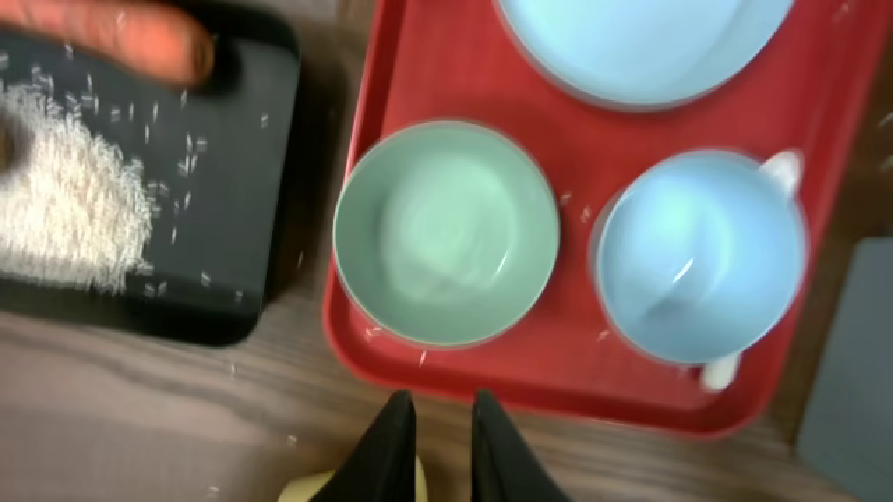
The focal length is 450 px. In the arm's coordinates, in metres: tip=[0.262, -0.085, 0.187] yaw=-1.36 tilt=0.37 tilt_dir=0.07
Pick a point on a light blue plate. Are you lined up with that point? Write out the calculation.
Light blue plate: pixel (634, 53)
Where the gripper would land: (428, 277)
Offset right in the image ≈ 0.123 m
Offset up in the image ≈ 0.138 m
Image right, in the arm's axes = (cos(yaw), sin(yaw)) = (cos(-1.36), sin(-1.36)) = (0.209, -0.978)
Image up, in the arm's axes = (-sin(yaw), cos(yaw)) = (0.978, 0.209)
Move = offset right × image right + offset up × image up = 0.123 × (0.209, -0.978) + 0.138 × (0.978, 0.209) = (0.161, -0.091) m
Target = tip + move = (0.262, -0.085) + (0.161, -0.091) = (0.423, -0.176) m
Distance to move = √(0.161² + (-0.091)²) = 0.185 m
Lined up (within 0.02 m)? 0.185 ≥ 0.02, so no
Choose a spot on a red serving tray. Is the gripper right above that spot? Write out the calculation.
Red serving tray: pixel (448, 69)
Where the gripper would land: (428, 277)
Offset right in the image ≈ 0.011 m
Offset up in the image ≈ 0.127 m
Image right, in the arm's axes = (cos(yaw), sin(yaw)) = (cos(-1.36), sin(-1.36)) = (0.209, -0.978)
Image up, in the arm's axes = (-sin(yaw), cos(yaw)) = (0.978, 0.209)
Move = offset right × image right + offset up × image up = 0.011 × (0.209, -0.978) + 0.127 × (0.978, 0.209) = (0.127, 0.016) m
Target = tip + move = (0.262, -0.085) + (0.127, 0.016) = (0.389, -0.069) m
Distance to move = √(0.127² + 0.016²) = 0.128 m
Lined up (within 0.02 m)? 0.128 ≥ 0.02, so no
